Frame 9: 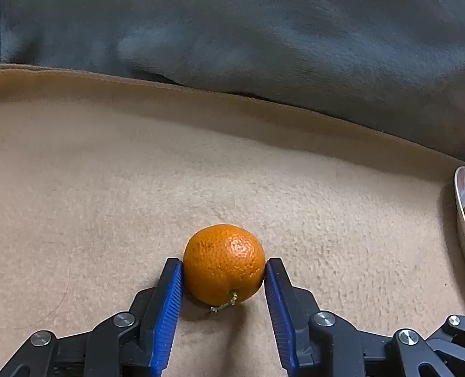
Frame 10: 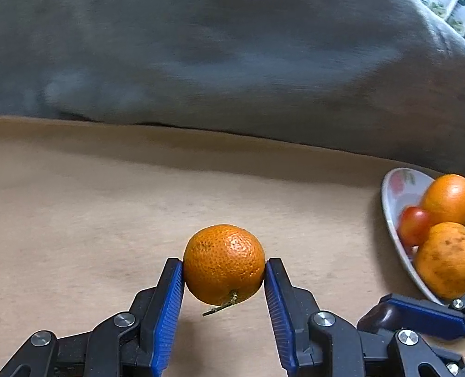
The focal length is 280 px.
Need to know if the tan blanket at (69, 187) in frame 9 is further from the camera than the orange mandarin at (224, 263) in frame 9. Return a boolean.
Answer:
True
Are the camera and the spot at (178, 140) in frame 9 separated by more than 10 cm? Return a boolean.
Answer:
True
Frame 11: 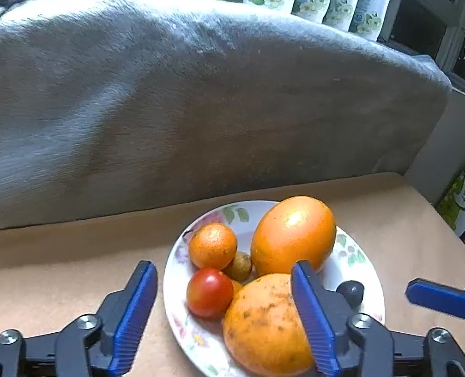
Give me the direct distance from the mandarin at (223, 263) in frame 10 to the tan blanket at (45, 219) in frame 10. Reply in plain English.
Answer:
A straight line from the mandarin at (223, 263) in frame 10 to the tan blanket at (45, 219) in frame 10 would be 12.9 cm long.
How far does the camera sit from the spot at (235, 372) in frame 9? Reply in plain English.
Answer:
In camera coordinates, the spot at (235, 372) in frame 9 has a depth of 10.7 cm.
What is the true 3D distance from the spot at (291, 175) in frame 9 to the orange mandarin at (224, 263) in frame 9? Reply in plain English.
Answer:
The vector from the spot at (291, 175) in frame 9 to the orange mandarin at (224, 263) in frame 9 has a length of 9.6 cm.
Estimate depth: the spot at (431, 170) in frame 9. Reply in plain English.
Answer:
The distance from the camera to the spot at (431, 170) in frame 9 is 23.7 cm.
